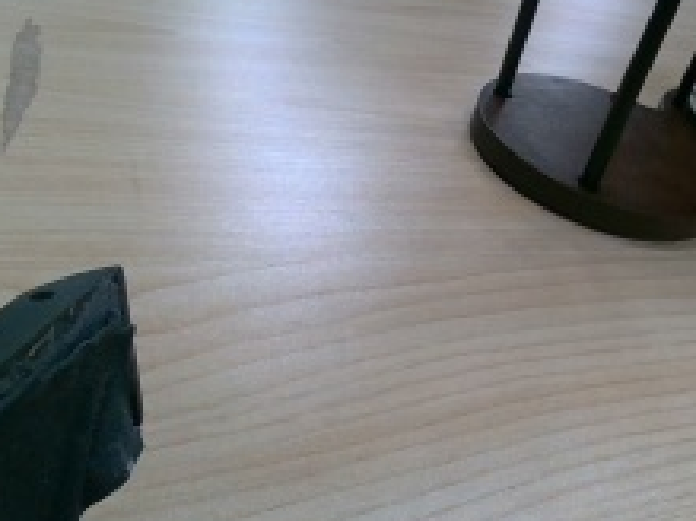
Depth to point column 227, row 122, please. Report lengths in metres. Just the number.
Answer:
0.242
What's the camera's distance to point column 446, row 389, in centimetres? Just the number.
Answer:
16.5
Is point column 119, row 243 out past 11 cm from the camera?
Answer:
Yep.
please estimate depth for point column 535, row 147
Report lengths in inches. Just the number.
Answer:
9.9
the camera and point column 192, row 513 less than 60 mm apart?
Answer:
Nope.
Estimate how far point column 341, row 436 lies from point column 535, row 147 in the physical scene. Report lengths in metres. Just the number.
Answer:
0.148
